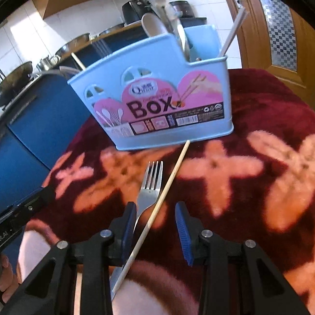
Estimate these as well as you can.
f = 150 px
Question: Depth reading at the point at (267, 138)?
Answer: 0.158 m.

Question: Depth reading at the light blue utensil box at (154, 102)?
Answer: 0.162 m.

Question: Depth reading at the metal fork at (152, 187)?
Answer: 0.162 m.

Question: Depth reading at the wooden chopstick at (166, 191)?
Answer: 0.152 m.

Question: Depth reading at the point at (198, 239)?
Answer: 0.073 m.

